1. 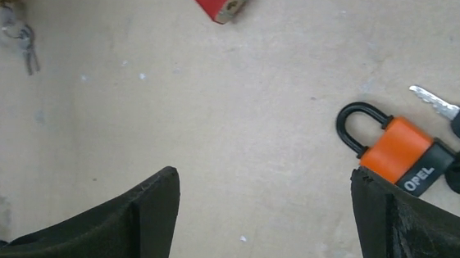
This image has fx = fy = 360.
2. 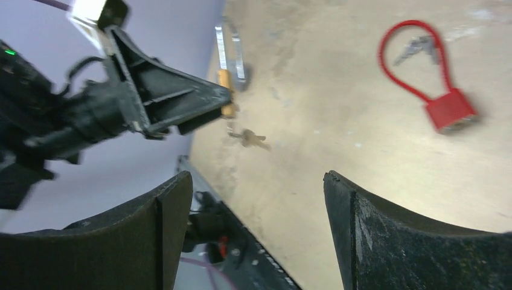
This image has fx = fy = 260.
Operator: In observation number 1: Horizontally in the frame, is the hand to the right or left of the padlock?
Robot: left
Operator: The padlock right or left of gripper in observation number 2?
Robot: right
